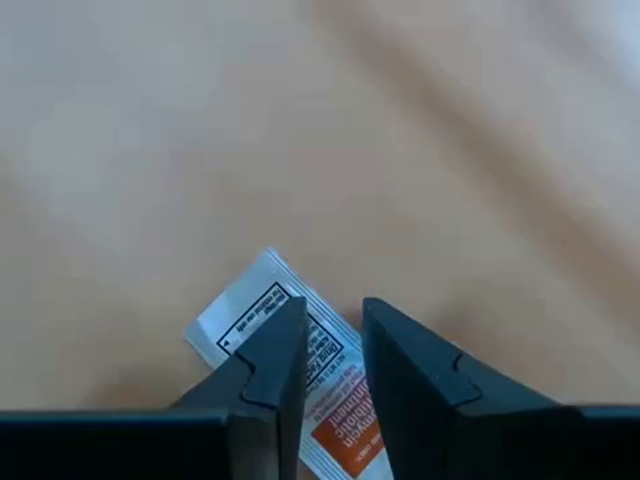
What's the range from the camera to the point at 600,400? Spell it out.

Nine centimetres.

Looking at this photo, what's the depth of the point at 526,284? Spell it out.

Nine centimetres.

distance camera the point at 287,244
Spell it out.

Eight centimetres.

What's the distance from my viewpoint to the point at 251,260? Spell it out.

Eight centimetres.

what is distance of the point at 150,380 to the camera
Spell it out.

Eight centimetres.

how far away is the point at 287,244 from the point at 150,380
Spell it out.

Four centimetres.

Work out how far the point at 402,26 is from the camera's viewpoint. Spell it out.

Nine centimetres.

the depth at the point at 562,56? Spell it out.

Ten centimetres.

